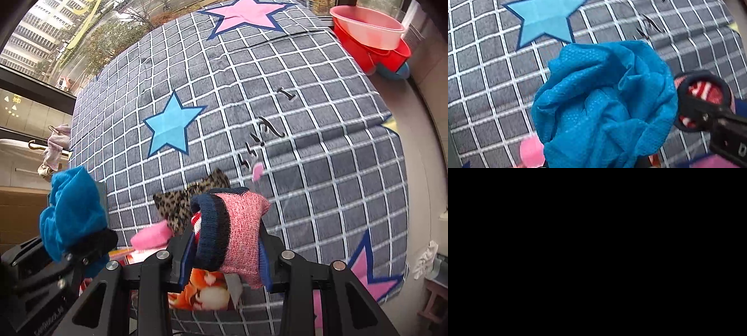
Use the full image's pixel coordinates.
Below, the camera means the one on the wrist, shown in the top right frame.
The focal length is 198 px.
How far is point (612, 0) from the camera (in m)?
0.297
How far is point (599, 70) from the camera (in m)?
0.077
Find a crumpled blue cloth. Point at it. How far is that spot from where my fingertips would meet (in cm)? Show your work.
Where the fingertips would meet: at (596, 136), depth: about 13.1 cm
Crumpled blue cloth: at (605, 123), depth: about 7.2 cm
Ahead = object depth - fingertip depth = 7.2 - 13.1 = -5.9 cm
Right of the fingertips: about 0.4 cm
Down from the fingertips: about -2.1 cm
Straight-line distance = sqrt(ahead^2 + right^2 + down^2) = sqrt((-5.9)^2 + 0.4^2 + (-2.1)^2) = 6.3 cm
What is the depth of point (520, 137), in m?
0.249
